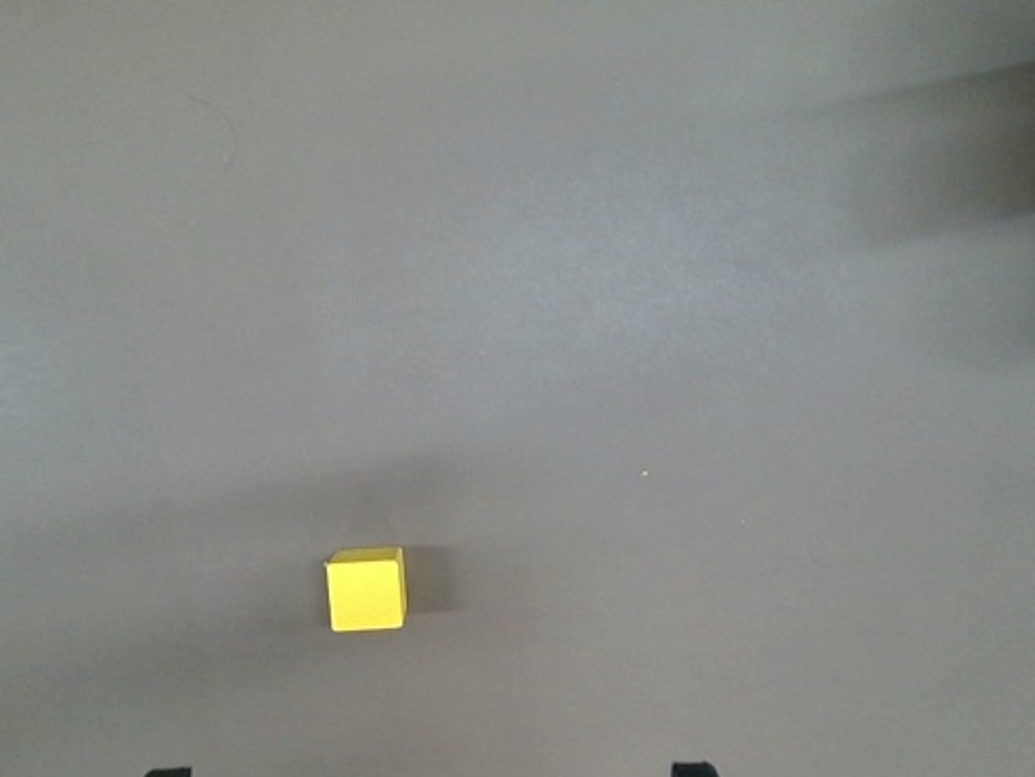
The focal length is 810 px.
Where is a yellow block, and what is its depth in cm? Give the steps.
Position in the image: (367, 581)
Edges: (363, 550), (369, 630)
Span in the image = sqrt((369 - 363)**2 + (630 - 550)**2) = 80 px
Physical span ~ 5.6 cm
Distance = focal length * physical span / span in the image = 810 * 5.6 / 80 = 56.7 cm
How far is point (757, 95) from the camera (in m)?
0.549
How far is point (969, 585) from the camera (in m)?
0.600
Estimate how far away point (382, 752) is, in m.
0.630
